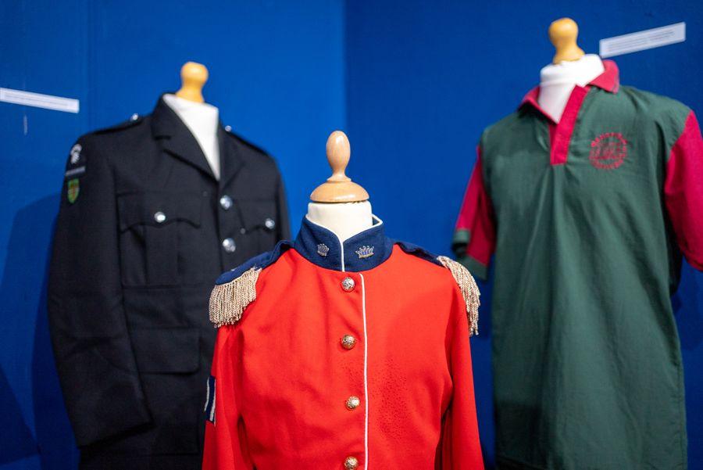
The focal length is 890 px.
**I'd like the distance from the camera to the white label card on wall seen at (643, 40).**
1.95 metres.

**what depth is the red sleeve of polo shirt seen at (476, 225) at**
2.01 metres.

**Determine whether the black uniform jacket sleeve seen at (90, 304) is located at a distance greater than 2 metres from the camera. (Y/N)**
N.

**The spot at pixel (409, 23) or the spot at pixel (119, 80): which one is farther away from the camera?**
The spot at pixel (409, 23).

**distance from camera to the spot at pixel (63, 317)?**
1.72 metres.

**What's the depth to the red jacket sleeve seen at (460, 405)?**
1.46 metres.

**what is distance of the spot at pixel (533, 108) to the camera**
1.88 metres.

